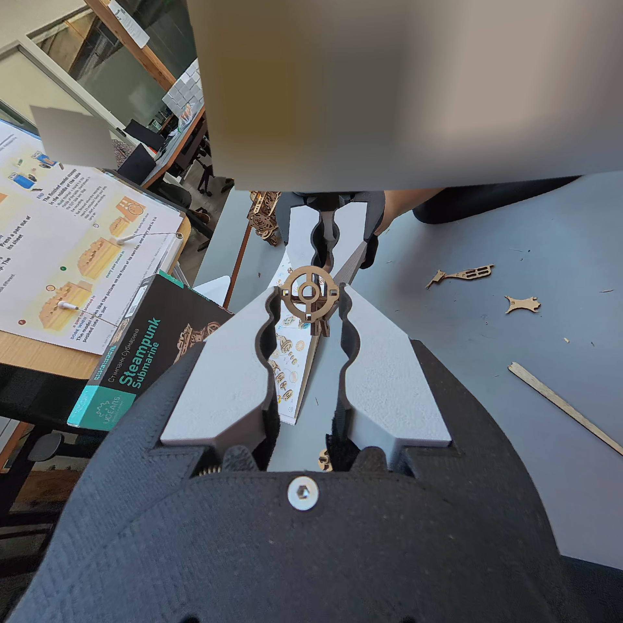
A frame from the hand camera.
Operator: Estimate the camera's range to the surface at (619, 365). Answer in a sentence.
Robot: The photo places the surface at (619, 365) at a depth of 195 millimetres.
Operator: If I drew a straight line from the surface at (104, 230) to the surface at (117, 93), how long would it be? Answer in a sentence.
Robot: The straight-line distance between the surface at (104, 230) and the surface at (117, 93) is 6244 millimetres.
Operator: Kindly provide the distance between the surface at (109, 88) and the surface at (619, 365). Answer in a sentence.
Robot: The distance from the surface at (109, 88) to the surface at (619, 365) is 6741 millimetres.
Operator: What's the difference between how far the surface at (109, 88) is and how far the surface at (104, 230) is from the camera? Answer in a sentence.
Robot: Subtracting the depth of the surface at (104, 230) from that of the surface at (109, 88) gives 3992 millimetres.
Operator: Give me the depth of the surface at (51, 70). Answer in a sentence.
Robot: The surface at (51, 70) sits 3633 millimetres from the camera.
